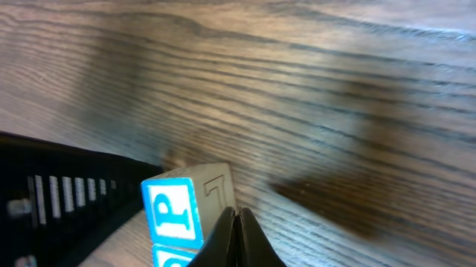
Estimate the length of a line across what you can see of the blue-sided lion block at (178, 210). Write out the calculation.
True span ~ 4.2 cm
Edge pixels: (147, 216), (235, 200)
Apparent span = sqrt((235 - 147)**2 + (216 - 200)**2) = 89 px
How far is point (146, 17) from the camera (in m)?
0.138
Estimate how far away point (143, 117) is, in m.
0.147
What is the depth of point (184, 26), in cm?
12.6
